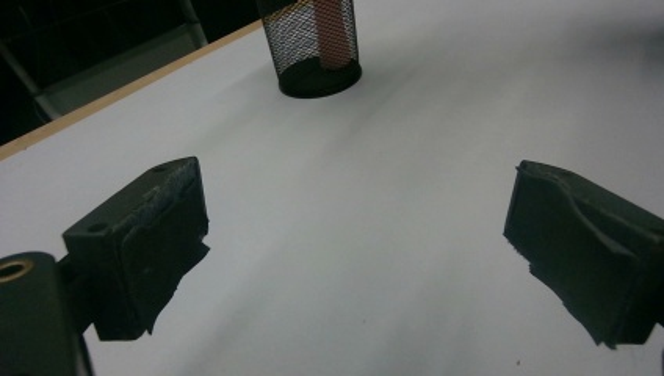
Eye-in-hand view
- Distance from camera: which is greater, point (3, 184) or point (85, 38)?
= point (85, 38)
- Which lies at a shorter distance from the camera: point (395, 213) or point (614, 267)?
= point (614, 267)
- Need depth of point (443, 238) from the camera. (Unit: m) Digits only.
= 0.175
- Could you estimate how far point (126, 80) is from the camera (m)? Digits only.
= 1.597
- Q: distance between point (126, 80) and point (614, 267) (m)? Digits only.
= 1.920
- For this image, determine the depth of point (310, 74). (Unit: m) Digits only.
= 0.310
